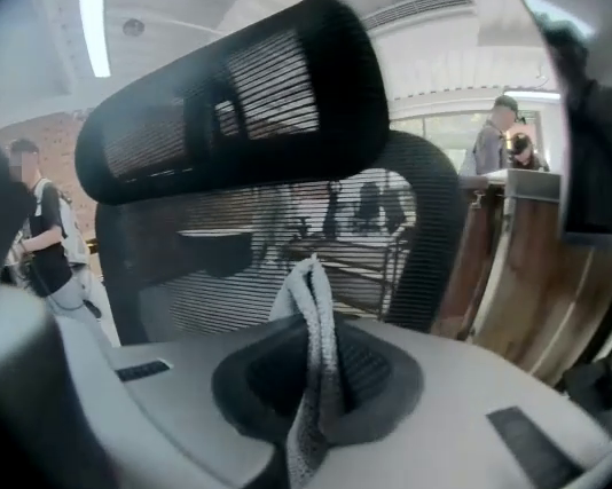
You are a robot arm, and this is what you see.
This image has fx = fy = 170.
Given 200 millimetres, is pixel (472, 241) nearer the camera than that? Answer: No.
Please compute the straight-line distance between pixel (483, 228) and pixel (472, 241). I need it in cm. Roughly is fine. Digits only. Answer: 5
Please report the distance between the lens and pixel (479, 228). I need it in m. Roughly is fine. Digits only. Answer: 0.39
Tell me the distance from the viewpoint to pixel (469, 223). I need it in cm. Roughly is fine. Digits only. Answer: 40
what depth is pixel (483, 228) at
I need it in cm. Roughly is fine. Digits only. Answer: 38
